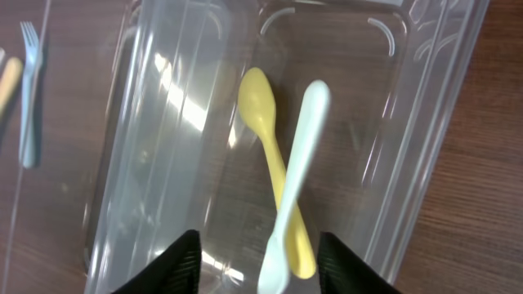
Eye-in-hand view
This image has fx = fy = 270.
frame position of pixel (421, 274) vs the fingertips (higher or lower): Lower
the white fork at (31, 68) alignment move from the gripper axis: Left 25.6 centimeters / up 2.9 centimeters
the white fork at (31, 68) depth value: 29.4 centimeters
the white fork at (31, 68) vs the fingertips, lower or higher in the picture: Higher
